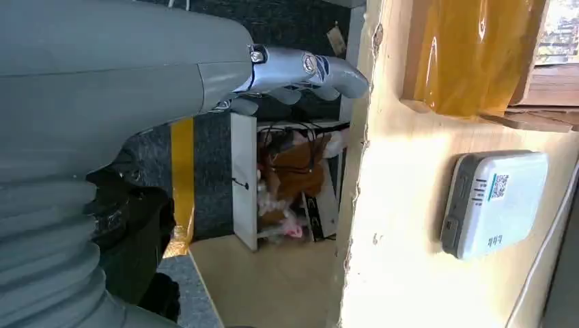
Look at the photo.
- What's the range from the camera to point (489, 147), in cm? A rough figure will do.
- around 30 centimeters
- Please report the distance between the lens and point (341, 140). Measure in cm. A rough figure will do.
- around 119 centimeters
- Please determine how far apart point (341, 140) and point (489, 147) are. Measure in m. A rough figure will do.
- around 0.90 meters
